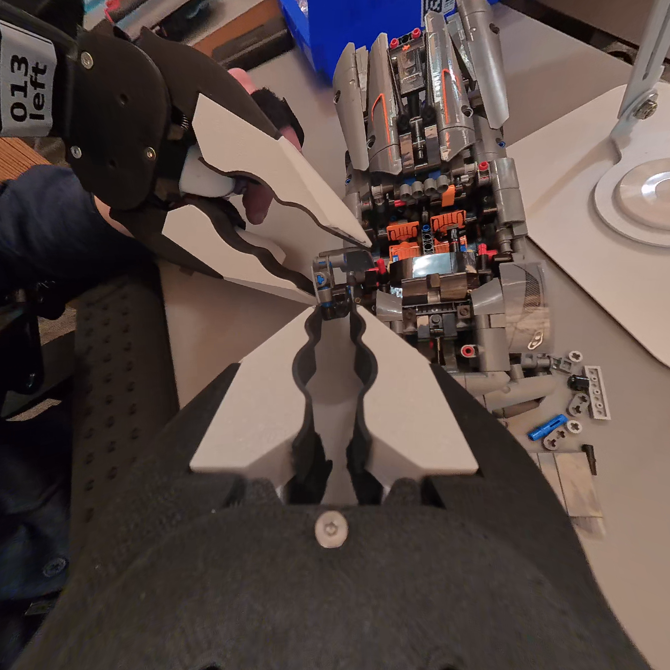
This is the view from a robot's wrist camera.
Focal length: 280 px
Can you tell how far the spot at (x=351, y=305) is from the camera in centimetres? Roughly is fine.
14 cm.
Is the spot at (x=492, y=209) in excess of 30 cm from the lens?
No.
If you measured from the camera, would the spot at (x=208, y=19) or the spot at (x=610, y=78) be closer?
The spot at (x=610, y=78).
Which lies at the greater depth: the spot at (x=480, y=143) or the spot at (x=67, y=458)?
The spot at (x=67, y=458).
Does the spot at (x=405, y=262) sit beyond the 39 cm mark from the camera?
No.
